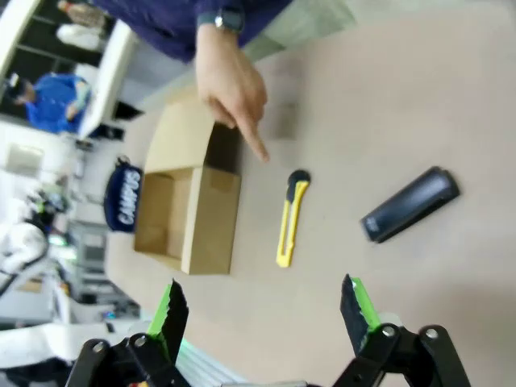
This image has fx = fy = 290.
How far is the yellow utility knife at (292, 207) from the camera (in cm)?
42.9
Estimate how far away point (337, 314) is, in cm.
36.0
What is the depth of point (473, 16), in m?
0.258
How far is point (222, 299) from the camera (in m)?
0.516
